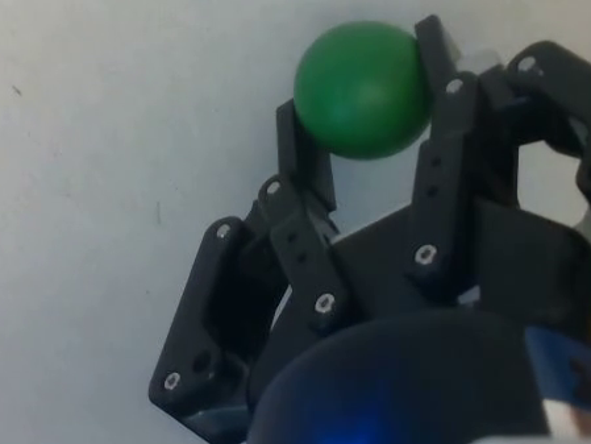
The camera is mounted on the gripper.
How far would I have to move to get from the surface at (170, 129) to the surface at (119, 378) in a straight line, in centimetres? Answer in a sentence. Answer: Taking depth into account, the surface at (170, 129) and the surface at (119, 378) are 17.7 centimetres apart.
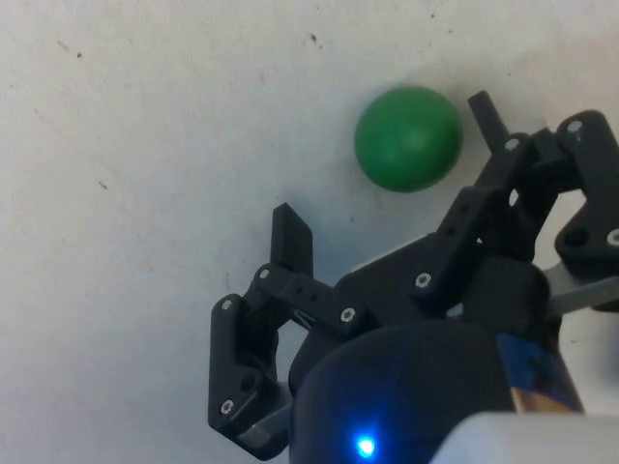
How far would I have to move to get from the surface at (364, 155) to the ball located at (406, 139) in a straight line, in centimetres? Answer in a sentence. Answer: Taking depth into account, the surface at (364, 155) and the ball located at (406, 139) are 2.1 centimetres apart.
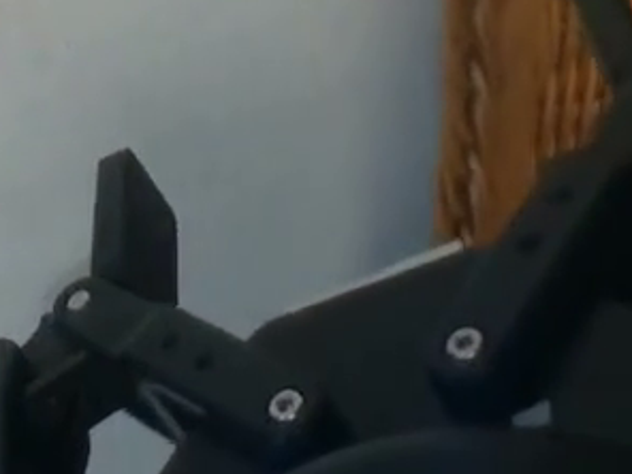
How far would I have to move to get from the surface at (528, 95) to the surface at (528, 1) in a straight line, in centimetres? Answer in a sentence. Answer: Taking depth into account, the surface at (528, 95) and the surface at (528, 1) are 3.4 centimetres apart.
